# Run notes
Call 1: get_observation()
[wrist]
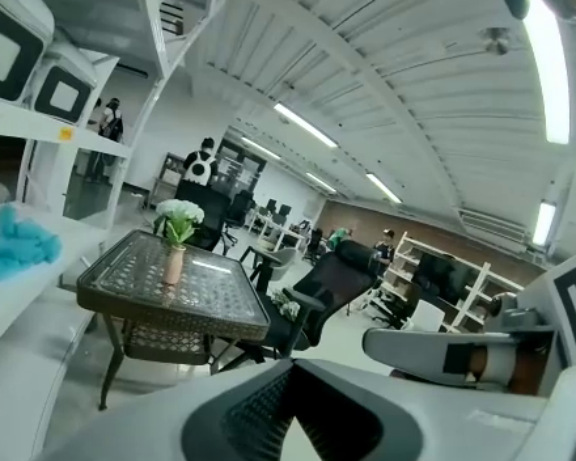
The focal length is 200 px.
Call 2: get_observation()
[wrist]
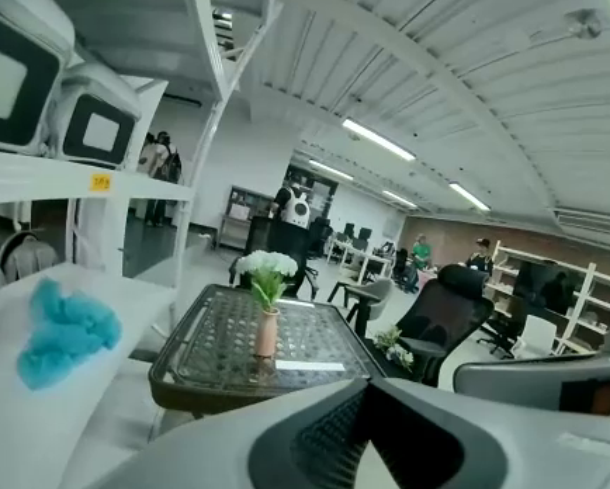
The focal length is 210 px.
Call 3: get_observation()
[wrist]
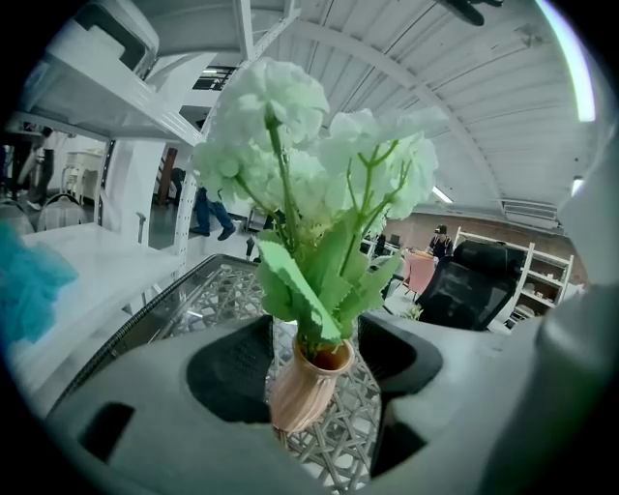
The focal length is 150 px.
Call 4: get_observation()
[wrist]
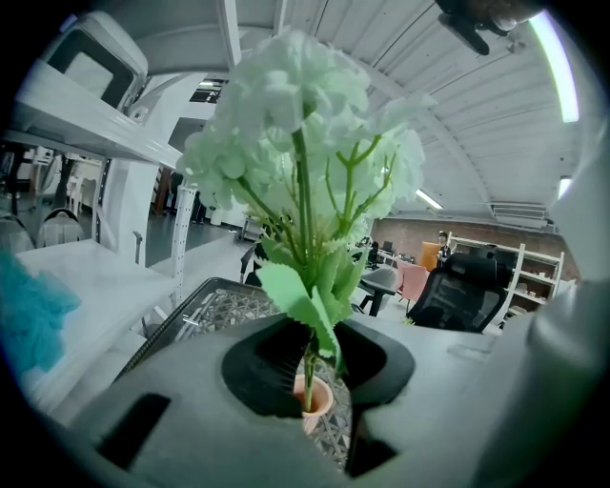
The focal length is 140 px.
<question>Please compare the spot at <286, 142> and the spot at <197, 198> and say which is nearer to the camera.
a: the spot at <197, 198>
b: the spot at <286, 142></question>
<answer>b</answer>
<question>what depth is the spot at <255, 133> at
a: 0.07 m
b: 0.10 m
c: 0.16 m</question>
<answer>a</answer>
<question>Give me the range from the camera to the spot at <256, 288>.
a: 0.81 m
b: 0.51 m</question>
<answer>b</answer>
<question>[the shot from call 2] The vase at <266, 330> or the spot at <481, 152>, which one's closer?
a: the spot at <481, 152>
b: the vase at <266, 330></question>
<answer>b</answer>
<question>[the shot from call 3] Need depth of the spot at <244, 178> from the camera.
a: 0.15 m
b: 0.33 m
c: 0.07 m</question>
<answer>c</answer>
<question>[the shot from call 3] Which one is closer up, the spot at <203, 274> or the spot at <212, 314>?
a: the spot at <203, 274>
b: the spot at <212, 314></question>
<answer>b</answer>
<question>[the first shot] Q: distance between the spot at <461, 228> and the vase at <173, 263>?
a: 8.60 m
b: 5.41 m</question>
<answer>b</answer>
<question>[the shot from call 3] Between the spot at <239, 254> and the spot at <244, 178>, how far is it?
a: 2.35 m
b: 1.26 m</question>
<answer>a</answer>
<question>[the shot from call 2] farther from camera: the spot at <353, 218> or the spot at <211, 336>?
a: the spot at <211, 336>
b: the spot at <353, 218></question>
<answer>b</answer>
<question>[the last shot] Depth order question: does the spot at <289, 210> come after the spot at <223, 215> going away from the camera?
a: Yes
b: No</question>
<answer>b</answer>
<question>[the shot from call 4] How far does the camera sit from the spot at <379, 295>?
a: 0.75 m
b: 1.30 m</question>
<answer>a</answer>
